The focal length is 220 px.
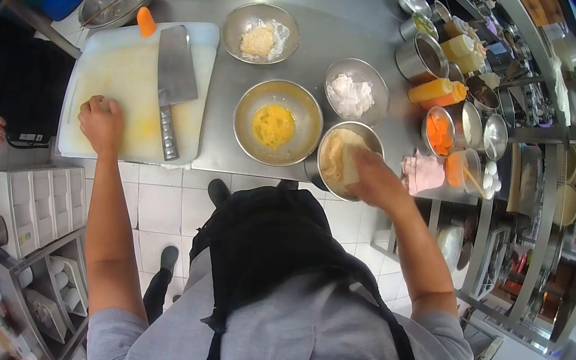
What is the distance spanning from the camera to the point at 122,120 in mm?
345

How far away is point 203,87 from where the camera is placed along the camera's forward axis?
403mm

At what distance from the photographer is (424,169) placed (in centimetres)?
57.3

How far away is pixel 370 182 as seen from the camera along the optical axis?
370 millimetres

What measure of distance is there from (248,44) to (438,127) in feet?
1.935

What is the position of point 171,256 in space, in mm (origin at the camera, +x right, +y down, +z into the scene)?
(-742, 481, 1217)

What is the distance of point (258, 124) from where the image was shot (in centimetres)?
46.3

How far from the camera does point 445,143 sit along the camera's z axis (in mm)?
577

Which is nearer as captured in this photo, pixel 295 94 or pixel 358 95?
pixel 295 94

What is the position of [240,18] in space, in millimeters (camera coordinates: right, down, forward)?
(-103, -360, 390)

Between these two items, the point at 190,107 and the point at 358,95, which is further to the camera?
the point at 358,95

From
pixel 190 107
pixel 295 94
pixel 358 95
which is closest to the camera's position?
pixel 190 107

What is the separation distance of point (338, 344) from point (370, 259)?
1634 mm

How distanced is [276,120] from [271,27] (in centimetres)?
24.4

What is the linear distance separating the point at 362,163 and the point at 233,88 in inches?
12.90

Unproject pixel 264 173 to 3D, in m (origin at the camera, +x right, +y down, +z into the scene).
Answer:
(-0.053, -0.014, 0.488)

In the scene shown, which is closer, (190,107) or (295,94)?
(190,107)

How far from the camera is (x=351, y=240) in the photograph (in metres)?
1.553

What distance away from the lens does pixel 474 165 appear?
0.617 metres

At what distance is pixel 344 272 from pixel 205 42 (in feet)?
1.715

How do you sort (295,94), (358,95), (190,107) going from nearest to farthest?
(190,107)
(295,94)
(358,95)

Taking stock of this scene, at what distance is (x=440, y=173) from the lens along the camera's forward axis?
1.944 feet

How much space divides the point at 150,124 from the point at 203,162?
0.468 feet
